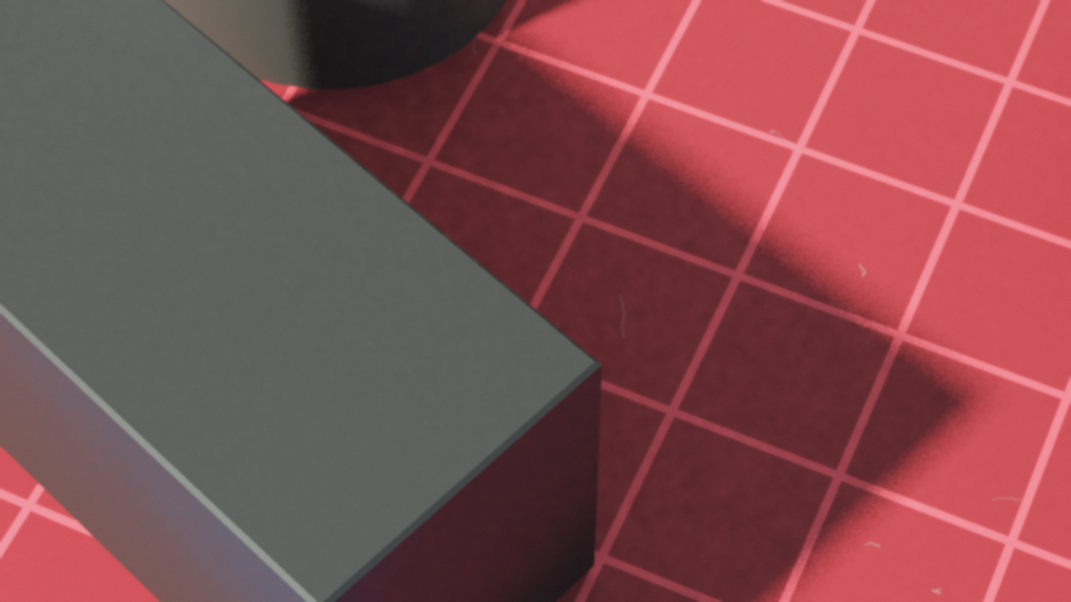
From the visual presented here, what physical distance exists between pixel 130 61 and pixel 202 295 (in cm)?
4.7

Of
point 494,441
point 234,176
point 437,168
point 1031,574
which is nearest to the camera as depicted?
point 494,441

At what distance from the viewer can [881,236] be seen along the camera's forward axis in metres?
0.45

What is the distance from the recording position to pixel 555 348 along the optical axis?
35.7cm

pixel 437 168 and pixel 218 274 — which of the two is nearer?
pixel 218 274

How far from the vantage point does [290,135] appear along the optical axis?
1.240 feet

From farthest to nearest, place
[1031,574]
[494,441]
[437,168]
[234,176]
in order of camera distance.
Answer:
[437,168] → [1031,574] → [234,176] → [494,441]

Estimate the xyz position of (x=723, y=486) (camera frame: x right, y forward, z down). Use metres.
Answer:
(0.033, 0.422, 0.032)

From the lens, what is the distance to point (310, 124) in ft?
1.24

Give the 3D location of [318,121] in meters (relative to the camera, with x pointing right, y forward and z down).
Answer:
(-0.042, 0.464, -0.034)

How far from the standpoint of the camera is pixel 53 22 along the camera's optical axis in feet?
1.28

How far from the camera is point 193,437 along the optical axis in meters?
0.35

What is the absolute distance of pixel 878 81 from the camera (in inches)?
18.47

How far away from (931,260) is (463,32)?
0.10 metres

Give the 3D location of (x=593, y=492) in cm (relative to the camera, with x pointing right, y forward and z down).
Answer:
(0.9, 38.9, 3.1)

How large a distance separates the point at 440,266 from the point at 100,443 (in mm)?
58

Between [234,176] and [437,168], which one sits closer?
[234,176]

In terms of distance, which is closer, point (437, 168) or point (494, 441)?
point (494, 441)

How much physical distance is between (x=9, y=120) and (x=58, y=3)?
2.4 cm

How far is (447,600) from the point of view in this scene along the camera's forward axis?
0.37m

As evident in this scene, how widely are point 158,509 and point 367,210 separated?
55 mm

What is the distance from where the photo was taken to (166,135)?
0.38 metres

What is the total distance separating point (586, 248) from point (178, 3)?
0.09 metres
